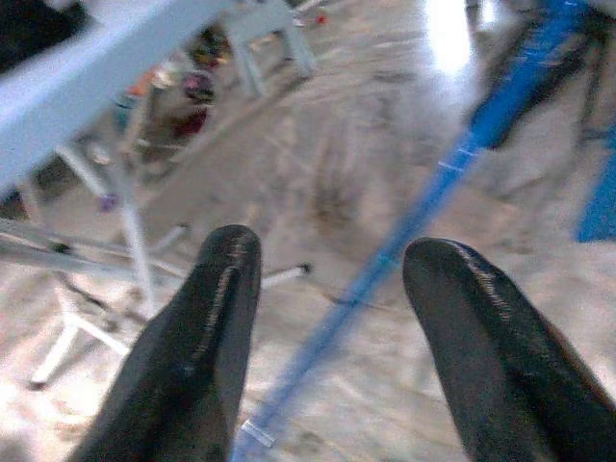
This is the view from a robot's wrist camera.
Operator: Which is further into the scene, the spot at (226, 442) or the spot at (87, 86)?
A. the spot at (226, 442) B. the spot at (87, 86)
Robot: B
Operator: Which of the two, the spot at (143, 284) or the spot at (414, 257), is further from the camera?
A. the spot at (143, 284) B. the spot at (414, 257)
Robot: A
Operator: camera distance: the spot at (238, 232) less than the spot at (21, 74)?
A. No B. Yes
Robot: B
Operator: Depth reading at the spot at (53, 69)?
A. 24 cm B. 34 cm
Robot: B
